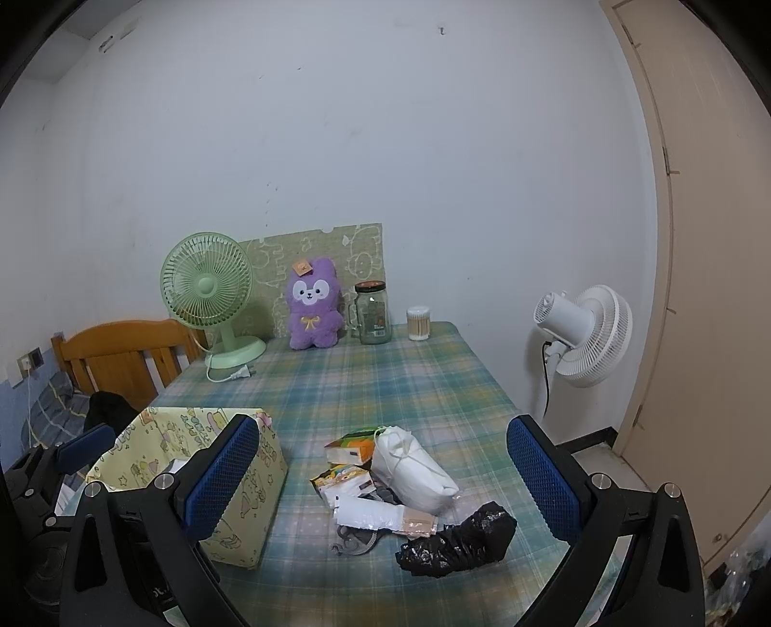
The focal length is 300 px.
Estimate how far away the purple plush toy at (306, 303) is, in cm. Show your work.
Physical size ≈ 12.3 cm
Edges: (288, 305), (338, 301)
Size in pixels = sqrt((338 - 288)^2 + (305 - 301)^2) = 50 px
Depth = focal length * physical size / size in pixels = 300 * 12.3 / 50 = 73.8 cm
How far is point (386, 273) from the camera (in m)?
0.768
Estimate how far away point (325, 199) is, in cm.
69.2
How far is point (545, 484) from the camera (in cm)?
7.5
